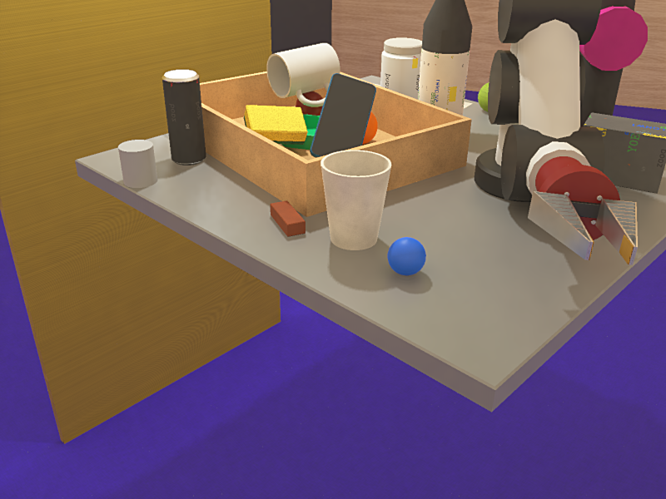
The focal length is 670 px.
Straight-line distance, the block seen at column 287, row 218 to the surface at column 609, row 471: 119.8 centimetres.
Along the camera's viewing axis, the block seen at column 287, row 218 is 83.3 centimetres out.
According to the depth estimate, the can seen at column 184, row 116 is 98.0 centimetres from the camera.
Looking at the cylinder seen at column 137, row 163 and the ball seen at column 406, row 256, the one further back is the cylinder.
